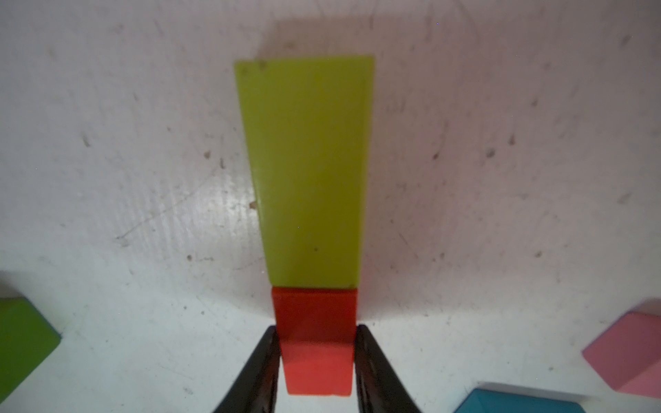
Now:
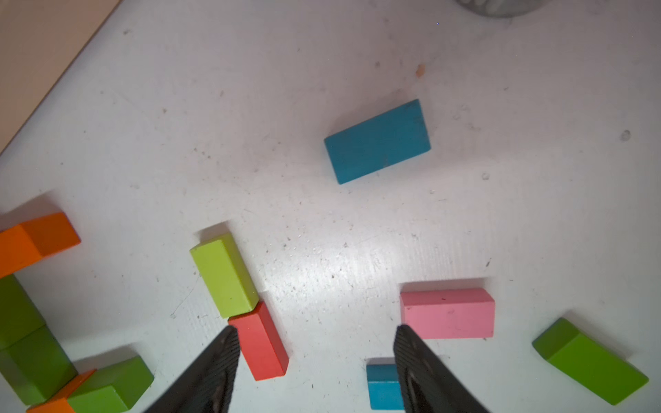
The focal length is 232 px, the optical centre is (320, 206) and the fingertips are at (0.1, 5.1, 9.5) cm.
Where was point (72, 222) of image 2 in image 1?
out of view
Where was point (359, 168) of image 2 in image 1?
out of view
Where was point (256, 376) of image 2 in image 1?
[294, 389]
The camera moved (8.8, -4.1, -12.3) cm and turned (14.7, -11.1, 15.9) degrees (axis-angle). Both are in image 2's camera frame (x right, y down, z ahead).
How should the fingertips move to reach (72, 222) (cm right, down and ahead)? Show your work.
Same point in image 1: out of view, so can't triangulate
Depth ~ 20.2 cm
Right of the camera ~ -21.8 cm
Down from the camera ~ 1.3 cm
From the fingertips = (right, down, depth) - fingertips = (-21.8, 1.3, 20.2) - (0.1, 5.1, 9.5) = (-21.9, -3.8, 10.7) cm
Between the fingers? no
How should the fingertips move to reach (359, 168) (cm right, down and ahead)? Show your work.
Same point in image 1: out of view, so can't triangulate
Depth ~ 14.9 cm
Right of the camera ~ 2.5 cm
Down from the camera ~ -2.2 cm
From the fingertips = (right, down, depth) - fingertips = (2.5, -2.2, 14.9) - (0.1, 5.1, 9.5) = (2.4, -7.3, 5.4) cm
Between the fingers? no
